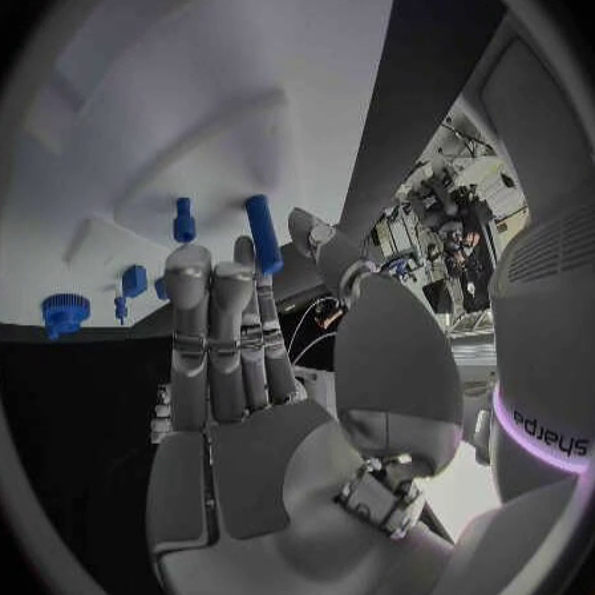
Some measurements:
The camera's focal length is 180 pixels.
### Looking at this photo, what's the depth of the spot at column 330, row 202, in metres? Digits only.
0.166

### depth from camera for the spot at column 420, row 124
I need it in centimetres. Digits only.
9.4

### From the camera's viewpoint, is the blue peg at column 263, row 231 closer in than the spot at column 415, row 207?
Yes.

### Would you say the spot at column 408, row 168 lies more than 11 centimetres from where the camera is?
Yes.

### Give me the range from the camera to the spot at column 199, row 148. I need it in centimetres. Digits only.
6.7

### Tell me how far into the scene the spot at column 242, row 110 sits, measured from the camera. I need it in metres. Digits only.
0.062

